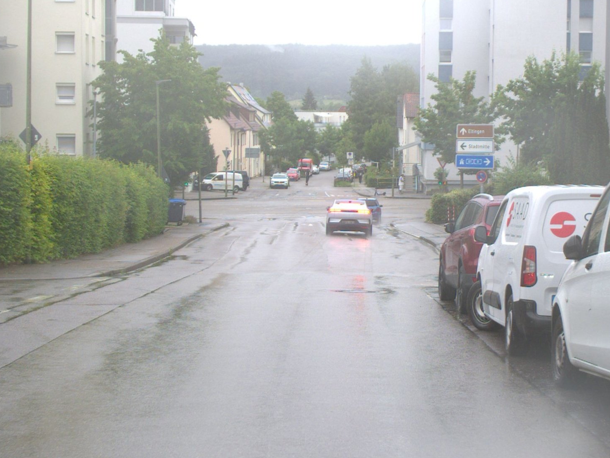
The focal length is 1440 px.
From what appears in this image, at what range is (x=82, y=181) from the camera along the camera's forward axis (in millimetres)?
35345

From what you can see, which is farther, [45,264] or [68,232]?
[68,232]

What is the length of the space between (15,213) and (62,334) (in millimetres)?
13449

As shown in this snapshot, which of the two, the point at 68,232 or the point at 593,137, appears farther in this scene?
the point at 593,137

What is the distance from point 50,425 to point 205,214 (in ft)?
226

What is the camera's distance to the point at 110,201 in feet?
128

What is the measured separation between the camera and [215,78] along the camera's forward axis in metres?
76.3

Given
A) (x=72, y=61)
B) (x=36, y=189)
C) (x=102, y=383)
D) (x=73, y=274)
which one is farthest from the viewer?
(x=72, y=61)

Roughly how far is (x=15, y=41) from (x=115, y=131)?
23.3 ft

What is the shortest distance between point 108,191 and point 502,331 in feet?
81.4

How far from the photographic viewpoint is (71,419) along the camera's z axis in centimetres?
1029

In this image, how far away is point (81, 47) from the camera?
77.7 m

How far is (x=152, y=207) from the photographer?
47.4 m

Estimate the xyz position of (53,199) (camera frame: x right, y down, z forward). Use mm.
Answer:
(-5730, -674, 32909)

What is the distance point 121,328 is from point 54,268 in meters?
13.1

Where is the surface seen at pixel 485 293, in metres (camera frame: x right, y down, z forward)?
(2.23, 0.79, 17.72)

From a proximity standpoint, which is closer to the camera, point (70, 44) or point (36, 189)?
point (36, 189)

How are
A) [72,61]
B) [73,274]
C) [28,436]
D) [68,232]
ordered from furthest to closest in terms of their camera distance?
[72,61] → [68,232] → [73,274] → [28,436]

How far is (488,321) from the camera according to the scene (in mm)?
17742

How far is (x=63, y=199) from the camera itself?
110 ft

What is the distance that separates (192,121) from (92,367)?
62564mm

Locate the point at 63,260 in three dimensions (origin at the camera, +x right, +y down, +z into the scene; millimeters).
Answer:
(-5570, 715, 33206)

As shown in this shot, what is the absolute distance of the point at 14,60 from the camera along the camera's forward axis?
7729cm
